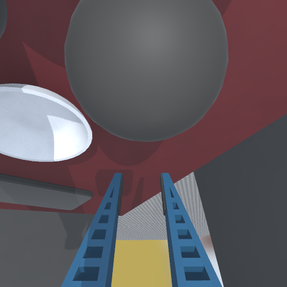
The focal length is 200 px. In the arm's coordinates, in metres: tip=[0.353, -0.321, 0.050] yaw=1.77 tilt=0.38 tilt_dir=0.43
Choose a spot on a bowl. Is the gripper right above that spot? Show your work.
Bowl: pixel (40, 125)
Going straight down, the gripper lands at: (136, 116)
Offset right in the image ≈ -0.075 m
Offset up in the image ≈ 0.001 m
Image right, in the arm's axes = (cos(yaw), sin(yaw)) = (cos(1.77), sin(1.77)) = (-0.198, 0.980)
Image up, in the arm's axes = (-sin(yaw), cos(yaw)) = (-0.980, -0.198)
Move = offset right × image right + offset up × image up = -0.075 × (-0.198, 0.980) + 0.001 × (-0.980, -0.198) = (0.014, -0.074) m
Goal = tip + move = (0.353, -0.321) + (0.014, -0.074) = (0.367, -0.395) m
Length of the move = √(0.014² + (-0.074)²) = 0.075 m
Lined up (within 0.02 m)? 0.075 ≥ 0.02, so no
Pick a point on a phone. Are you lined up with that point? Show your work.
Phone: pixel (41, 193)
Going straight down, the gripper lands at: (136, 116)
Offset right in the image ≈ -0.125 m
Offset up in the image ≈ -0.125 m
Image right, in the arm's axes = (cos(yaw), sin(yaw)) = (cos(1.77), sin(1.77)) = (-0.198, 0.980)
Image up, in the arm's axes = (-sin(yaw), cos(yaw)) = (-0.980, -0.198)
Move = offset right × image right + offset up × image up = -0.125 × (-0.198, 0.980) + (-0.125) × (-0.980, -0.198) = (0.147, -0.098) m
Goal = tip + move = (0.353, -0.321) + (0.147, -0.098) = (0.500, -0.419) m
Length of the move = √(0.147² + (-0.098)²) = 0.177 m
Lined up (within 0.02 m)? 0.177 ≥ 0.02, so no
